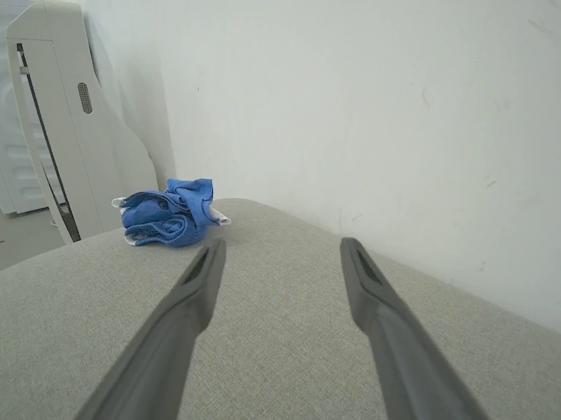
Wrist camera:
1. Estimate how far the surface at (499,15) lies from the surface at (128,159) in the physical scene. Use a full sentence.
Between the surface at (128,159) and the surface at (499,15), the distance is 42.5 in.
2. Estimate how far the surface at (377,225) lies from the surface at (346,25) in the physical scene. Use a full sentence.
Between the surface at (346,25) and the surface at (377,225), the distance is 14.0 in.
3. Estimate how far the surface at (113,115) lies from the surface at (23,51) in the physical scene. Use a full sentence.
Between the surface at (23,51) and the surface at (113,115), the distance is 10.6 in.
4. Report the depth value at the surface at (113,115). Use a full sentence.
From the viewpoint of this photo, the surface at (113,115) is 38.6 in away.
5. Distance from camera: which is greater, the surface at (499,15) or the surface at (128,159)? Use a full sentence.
Between the surface at (499,15) and the surface at (128,159), the object deeper in the scene is the surface at (128,159).
